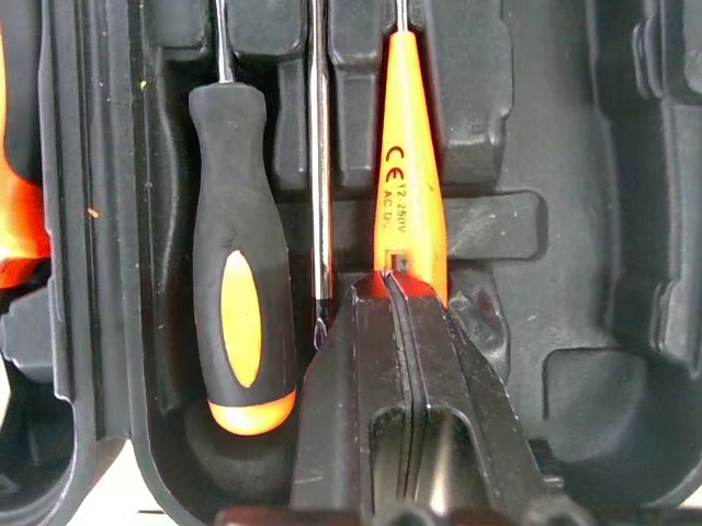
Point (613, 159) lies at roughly 12.0 cm from the camera.
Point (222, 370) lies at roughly 10.1 cm from the camera.
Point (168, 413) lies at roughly 10.5 cm from the camera.
